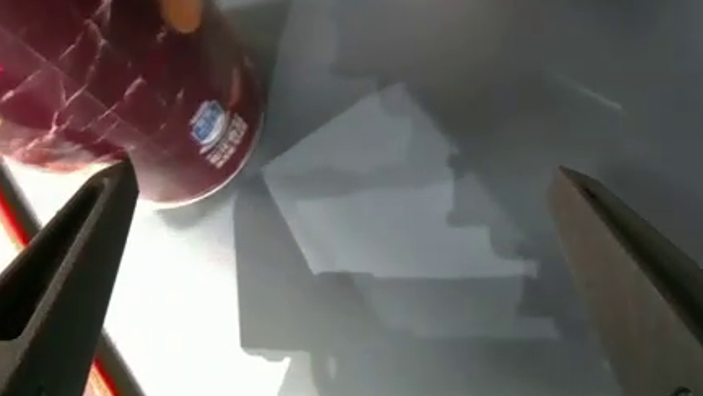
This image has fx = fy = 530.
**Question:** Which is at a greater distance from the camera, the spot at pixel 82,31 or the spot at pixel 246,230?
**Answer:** The spot at pixel 246,230

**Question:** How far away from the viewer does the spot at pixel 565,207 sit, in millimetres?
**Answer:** 120 mm

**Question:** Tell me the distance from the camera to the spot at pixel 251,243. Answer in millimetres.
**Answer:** 196 mm

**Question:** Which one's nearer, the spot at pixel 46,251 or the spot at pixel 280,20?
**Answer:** The spot at pixel 46,251

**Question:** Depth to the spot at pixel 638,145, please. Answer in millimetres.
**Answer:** 182 mm

